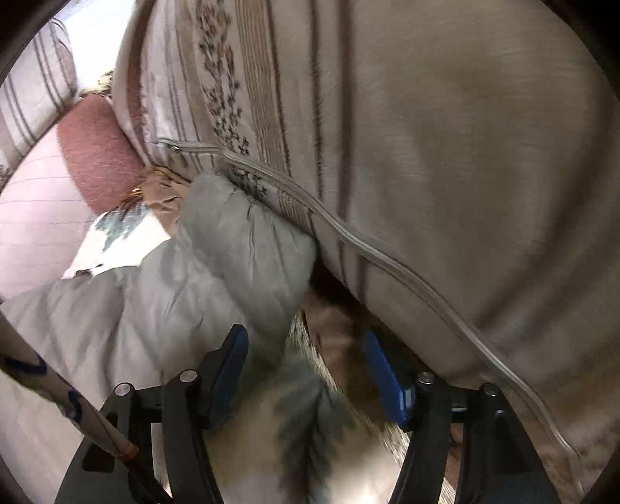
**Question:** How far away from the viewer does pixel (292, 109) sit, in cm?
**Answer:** 8.0 cm

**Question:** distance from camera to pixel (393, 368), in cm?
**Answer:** 7.8 cm

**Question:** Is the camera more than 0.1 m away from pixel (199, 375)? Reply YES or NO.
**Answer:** NO

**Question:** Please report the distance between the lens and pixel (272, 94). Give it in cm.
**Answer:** 8.1 cm

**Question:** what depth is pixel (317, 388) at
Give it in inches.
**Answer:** 5.6 in

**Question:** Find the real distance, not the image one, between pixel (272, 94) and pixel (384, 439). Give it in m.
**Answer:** 0.195 m

